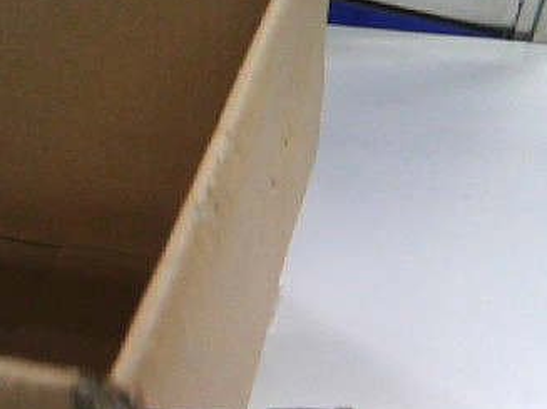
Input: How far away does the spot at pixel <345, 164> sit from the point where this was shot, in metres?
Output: Approximately 0.619 m.
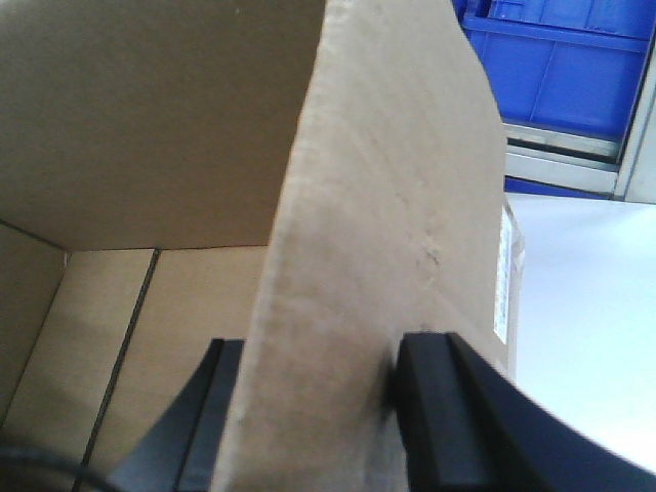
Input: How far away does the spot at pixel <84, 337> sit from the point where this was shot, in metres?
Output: Approximately 0.408 m.
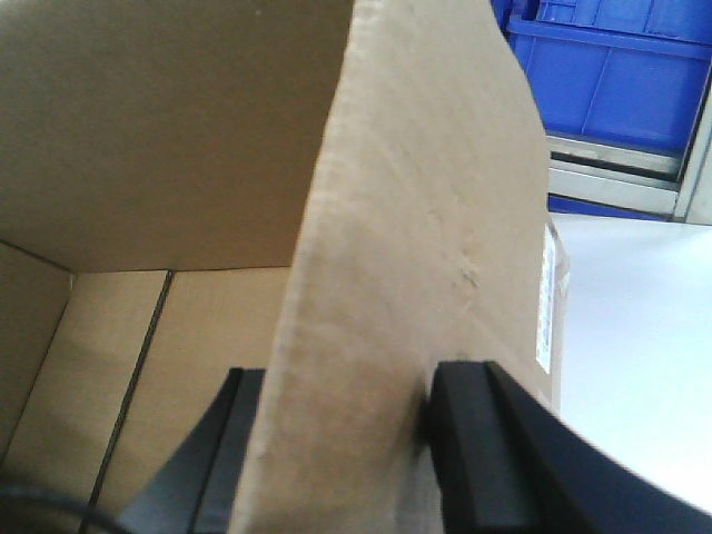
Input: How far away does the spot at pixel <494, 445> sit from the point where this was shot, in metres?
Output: Approximately 0.080 m.
